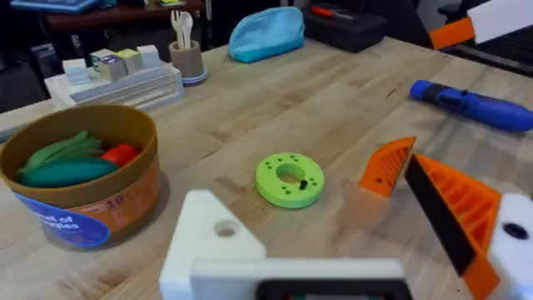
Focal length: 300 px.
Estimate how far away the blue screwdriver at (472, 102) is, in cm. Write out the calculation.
True span ≈ 4.5 cm
Edge pixels: (468, 118), (475, 93)
Span in pixels = √((475 − 468)² + (118 − 93)²) = 26 px
Distance from the camera = focal length × true span ÷ span in pixels = 300 × 4.5 ÷ 26 = 51.9 cm
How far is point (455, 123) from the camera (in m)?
0.545
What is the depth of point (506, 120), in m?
0.519
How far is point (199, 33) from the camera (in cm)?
276.4
